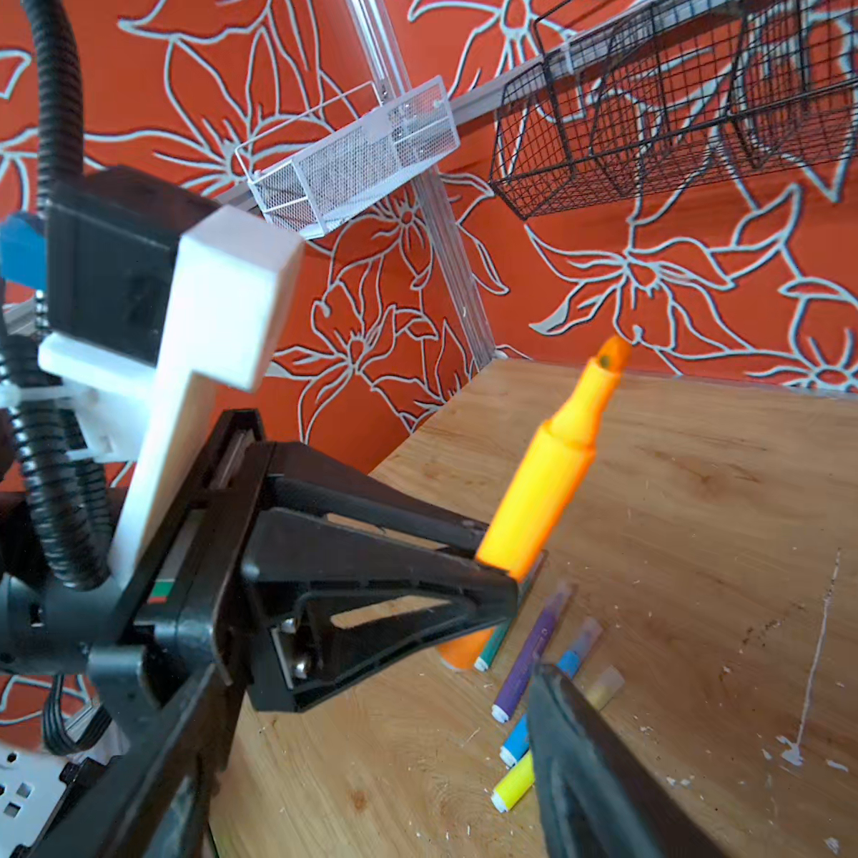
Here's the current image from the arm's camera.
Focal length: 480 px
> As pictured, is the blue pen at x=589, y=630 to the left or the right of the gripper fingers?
right
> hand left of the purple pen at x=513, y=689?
yep
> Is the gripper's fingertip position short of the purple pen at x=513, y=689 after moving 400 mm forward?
nope
